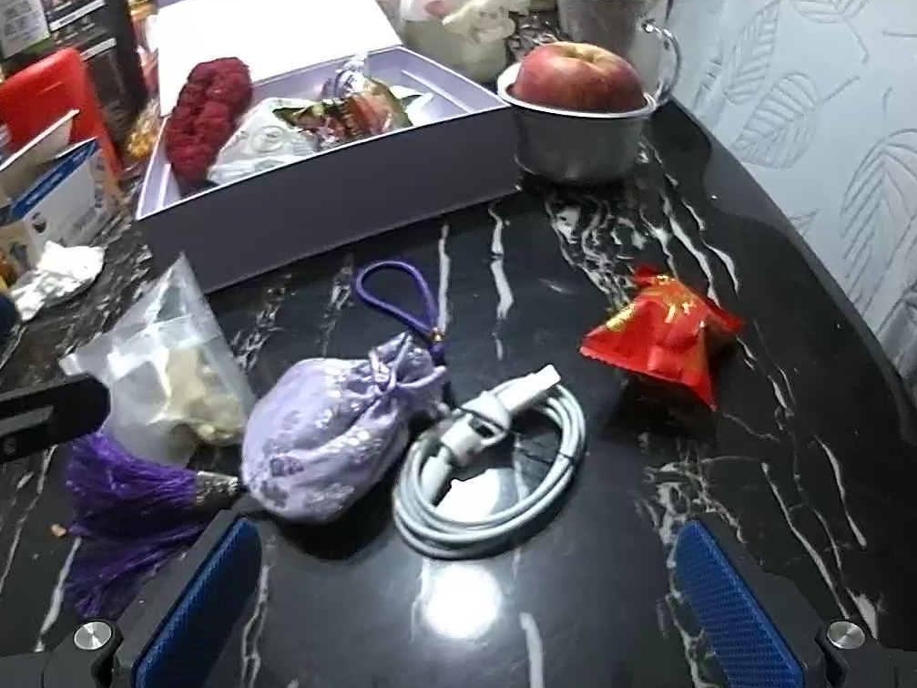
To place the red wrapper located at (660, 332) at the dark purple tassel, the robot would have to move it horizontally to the left in the image.
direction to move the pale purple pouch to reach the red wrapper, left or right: right
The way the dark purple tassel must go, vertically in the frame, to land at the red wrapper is up.
